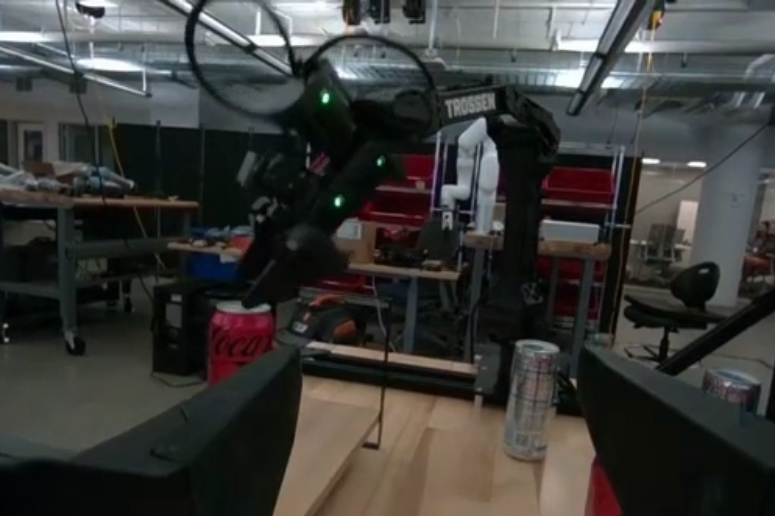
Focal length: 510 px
<question>What lateral offset do the fingertips have to make up to be aligned with the red can at (242, 326), in cm? Format: JSON Count right as positive.</question>
<answer>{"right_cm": -18.2}</answer>
<question>Does the TCP fall short of the red can at (242, 326) after 50 cm along its heading? Format: JSON</question>
<answer>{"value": false}</answer>
